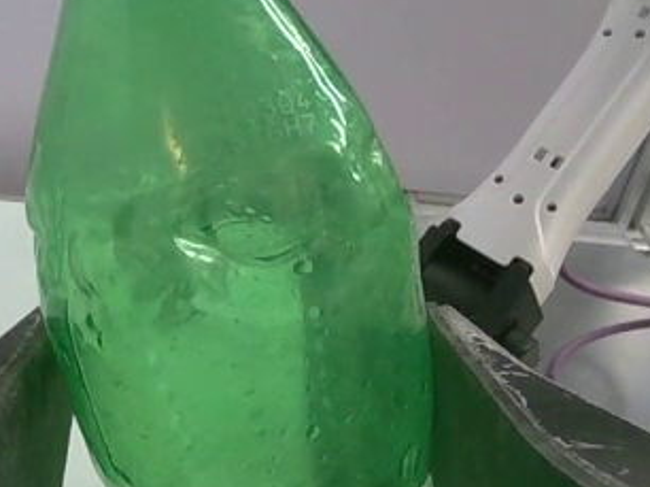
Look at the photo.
### Quick check: how far is pixel column 20, row 224 from pixel column 551, row 239? Use centimeters.
It's about 43.4 centimeters.

### Give the depth of pixel column 408, row 356 relative to the camera. Use centimeters.
12.7 centimeters from the camera.

### Pixel column 551, row 239 nearer to the lens than pixel column 22, row 337?
no

